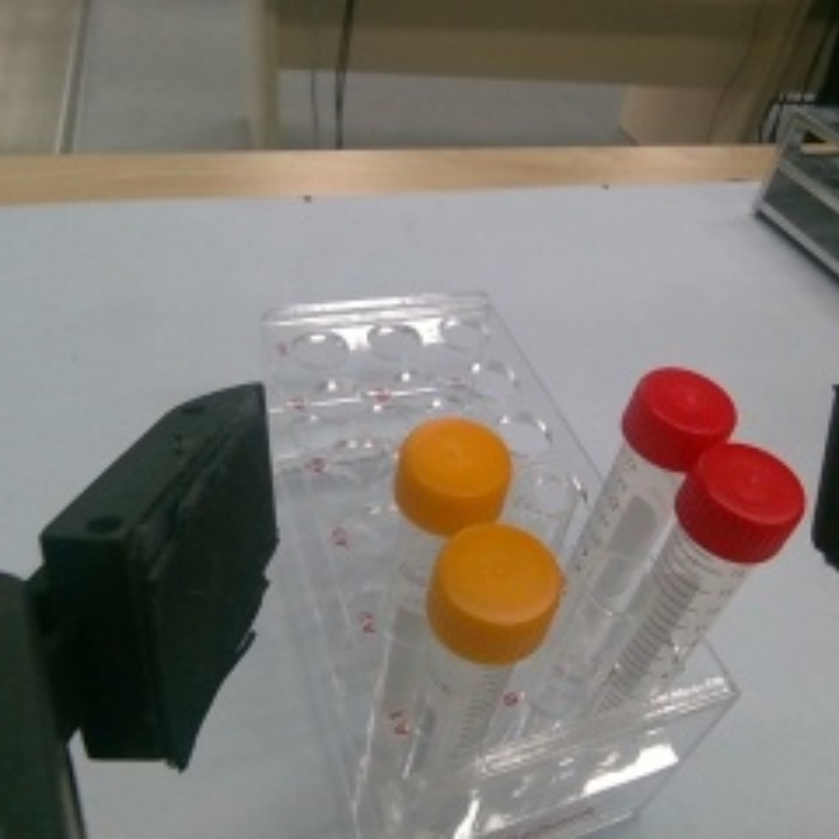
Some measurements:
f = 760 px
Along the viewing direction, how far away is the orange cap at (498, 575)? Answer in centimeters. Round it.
around 12 centimeters
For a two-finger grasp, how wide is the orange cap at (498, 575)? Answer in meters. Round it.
around 0.02 meters
